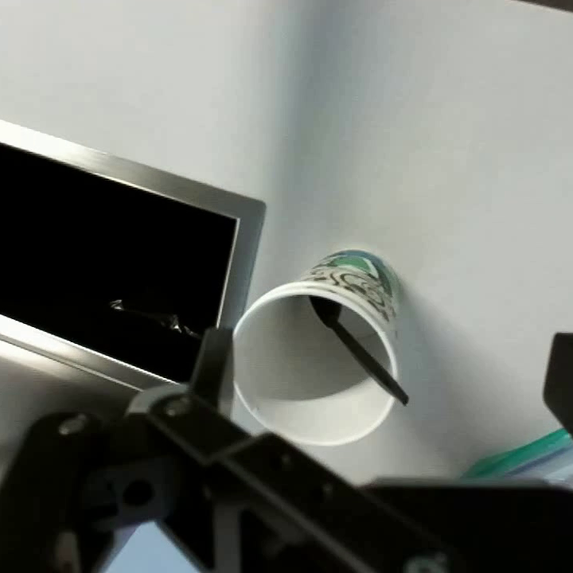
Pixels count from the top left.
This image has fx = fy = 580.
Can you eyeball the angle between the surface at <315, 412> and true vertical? Approx. 5°.
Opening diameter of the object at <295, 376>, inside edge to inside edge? Approx. 82 millimetres.
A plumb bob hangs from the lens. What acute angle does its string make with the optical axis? Approx. 27°.
